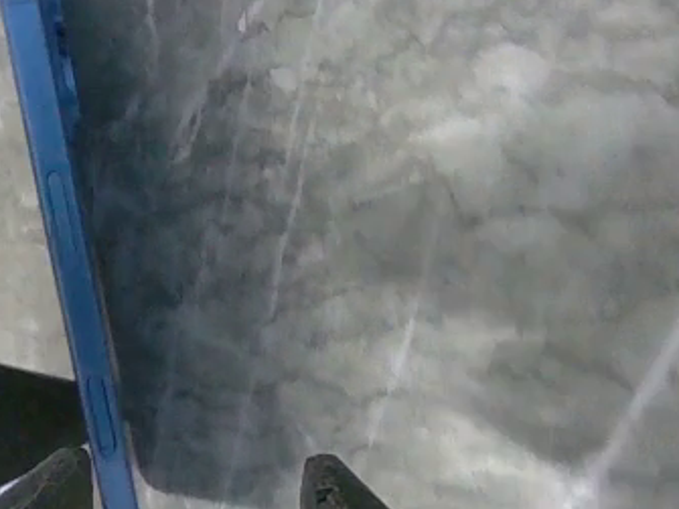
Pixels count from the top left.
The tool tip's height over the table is 4 cm.
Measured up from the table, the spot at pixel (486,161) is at 0 cm.
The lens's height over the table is 12 cm.
